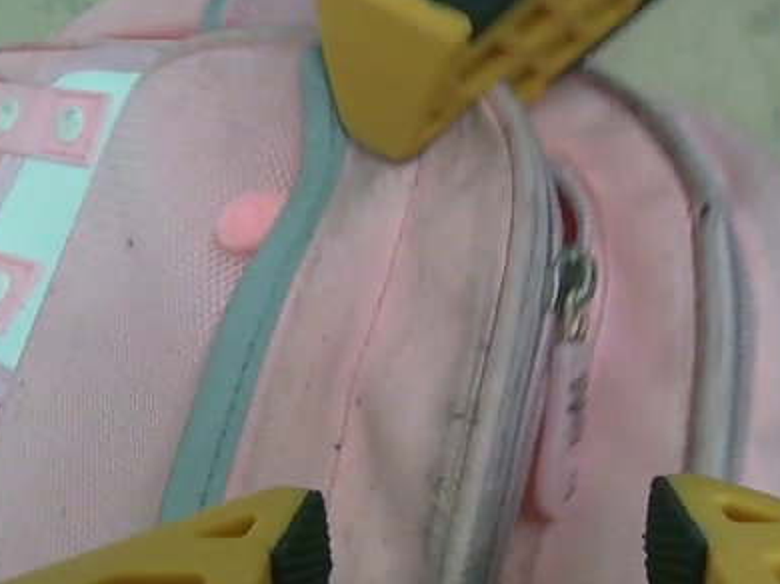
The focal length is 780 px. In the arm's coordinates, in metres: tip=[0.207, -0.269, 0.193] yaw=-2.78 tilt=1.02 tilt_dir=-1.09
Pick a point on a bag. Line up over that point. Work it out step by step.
Bag: at (143, 299)
Spot straight below the gripper: (526, 568)
Offset right in the picture ≈ -0.089 m
Offset up in the picture ≈ 0.059 m
Picture right, in the arm's axes = (cos(yaw), sin(yaw)) = (cos(-2.78), sin(-2.78)) = (-0.935, -0.354)
Picture up, in the arm's axes = (-sin(yaw), cos(yaw)) = (0.354, -0.935)
Move = offset right × picture right + offset up × picture up = -0.089 × (-0.935, -0.354) + 0.059 × (0.354, -0.935) = (0.104, -0.024) m
Goal = tip + move = (0.207, -0.269) + (0.104, -0.024) = (0.311, -0.293) m
Length of the move = √(0.104² + (-0.024)²) = 0.107 m
Lined up to begin with (within 0.02 m)? 0.107 ≥ 0.02, so no
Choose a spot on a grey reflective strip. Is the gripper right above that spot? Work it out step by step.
Grey reflective strip: at (293, 239)
Spot straight below the gripper: (526, 568)
Offset right in the picture ≈ -0.044 m
Offset up in the picture ≈ 0.059 m
Picture right, in the arm's axes = (cos(yaw), sin(yaw)) = (cos(-2.78), sin(-2.78)) = (-0.935, -0.354)
Picture up, in the arm's axes = (-sin(yaw), cos(yaw)) = (0.354, -0.935)
Move = offset right × picture right + offset up × picture up = -0.044 × (-0.935, -0.354) + 0.059 × (0.354, -0.935) = (0.062, -0.040) m
Goal = tip + move = (0.207, -0.269) + (0.062, -0.040) = (0.269, -0.309) m
Length of the move = √(0.062² + (-0.040)²) = 0.074 m
Lined up (within 0.02 m)? 0.074 ≥ 0.02, so no
